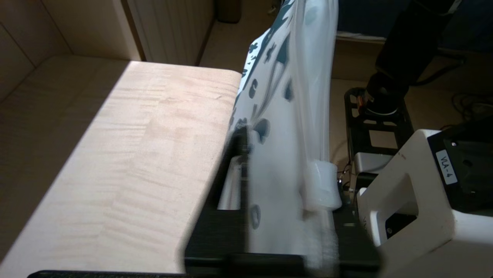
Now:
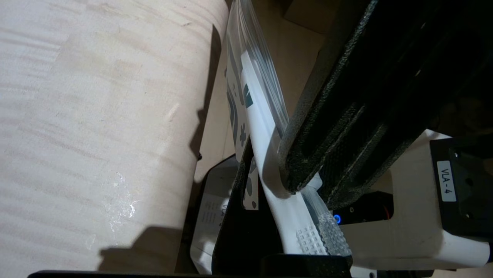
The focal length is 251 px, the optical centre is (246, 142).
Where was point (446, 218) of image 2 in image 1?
[453, 198]
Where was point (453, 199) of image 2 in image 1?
[455, 180]
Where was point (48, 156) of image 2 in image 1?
[141, 188]
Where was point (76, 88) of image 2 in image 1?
[154, 147]
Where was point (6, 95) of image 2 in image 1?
[120, 157]
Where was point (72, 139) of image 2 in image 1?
[153, 177]
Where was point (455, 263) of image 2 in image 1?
[484, 244]
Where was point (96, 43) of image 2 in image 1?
[165, 120]
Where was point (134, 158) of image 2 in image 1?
[190, 184]
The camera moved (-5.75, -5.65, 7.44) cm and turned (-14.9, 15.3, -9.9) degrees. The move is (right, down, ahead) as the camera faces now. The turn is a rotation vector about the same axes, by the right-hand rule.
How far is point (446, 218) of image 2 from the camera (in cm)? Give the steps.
In image 1: (453, 198)
Lens distortion: small
Corrected for the turn = (453, 198) rotated by (14.9, -15.3, 9.9) degrees = (349, 152)
Disparity in x = 349 - 446 = -97 px
Pixels from centre = 349 - 246 = 103 px
Depth = (focal length * move right - pixels from centre * move ahead) / disparity = (251 * (-5.75) - 103 * 7.44) / (-97) = (-1443.25 - 766.32) / (-97) = -2209.57 / (-97) = 22.8 cm
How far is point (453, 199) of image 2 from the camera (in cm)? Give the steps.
In image 1: (455, 180)
Lens distortion: small
Corrected for the turn = (455, 180) rotated by (14.9, -15.3, 9.9) degrees = (355, 138)
Disparity in x = 355 - 453 = -98 px
Pixels from centre = 355 - 246 = 109 px
Depth = (focal length * move right - pixels from centre * move ahead) / disparity = (251 * (-5.75) - 109 * 7.44) / (-98) = (-1443.25 - 810.96) / (-98) = -2254.21 / (-98) = 23.0 cm
